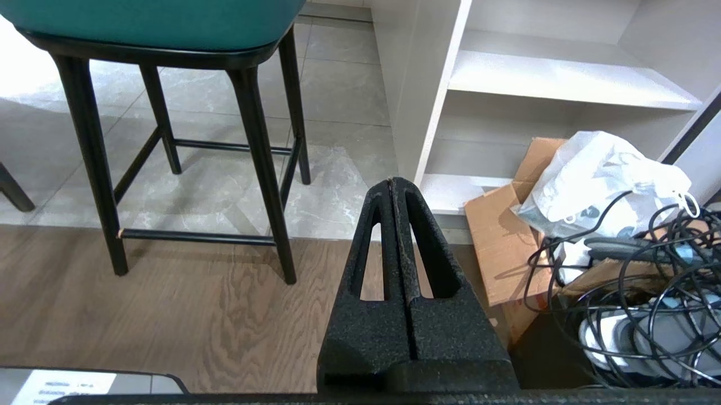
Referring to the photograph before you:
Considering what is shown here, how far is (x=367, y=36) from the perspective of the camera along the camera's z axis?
2138 millimetres

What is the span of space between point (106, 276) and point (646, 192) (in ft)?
3.573

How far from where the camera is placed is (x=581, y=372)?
53.7cm

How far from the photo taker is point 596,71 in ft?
2.659

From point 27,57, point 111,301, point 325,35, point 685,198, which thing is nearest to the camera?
point 685,198

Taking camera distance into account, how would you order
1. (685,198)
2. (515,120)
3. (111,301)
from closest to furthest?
1. (685,198)
2. (111,301)
3. (515,120)

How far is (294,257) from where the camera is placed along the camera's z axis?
927 mm

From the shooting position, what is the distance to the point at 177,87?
1491 millimetres

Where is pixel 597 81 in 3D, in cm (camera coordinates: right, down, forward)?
(50.7, -26.1, 76.8)

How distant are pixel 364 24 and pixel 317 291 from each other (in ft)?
6.418

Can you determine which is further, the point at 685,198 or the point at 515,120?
the point at 515,120

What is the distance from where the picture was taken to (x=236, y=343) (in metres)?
0.750

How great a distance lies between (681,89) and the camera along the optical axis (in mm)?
782

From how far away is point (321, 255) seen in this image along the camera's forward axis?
0.941m

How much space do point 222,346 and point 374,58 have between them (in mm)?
1620

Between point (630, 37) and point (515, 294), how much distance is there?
781 millimetres

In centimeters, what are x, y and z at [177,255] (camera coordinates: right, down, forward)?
(-45.4, 12.8, 89.6)

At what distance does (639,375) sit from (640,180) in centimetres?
27.6

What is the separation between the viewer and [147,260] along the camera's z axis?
34.53 inches

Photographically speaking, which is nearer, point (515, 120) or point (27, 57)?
point (515, 120)

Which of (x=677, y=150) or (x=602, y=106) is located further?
(x=602, y=106)

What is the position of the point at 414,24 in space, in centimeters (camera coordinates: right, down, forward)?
(14.4, -47.6, 95.8)

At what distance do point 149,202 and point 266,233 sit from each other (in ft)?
1.156
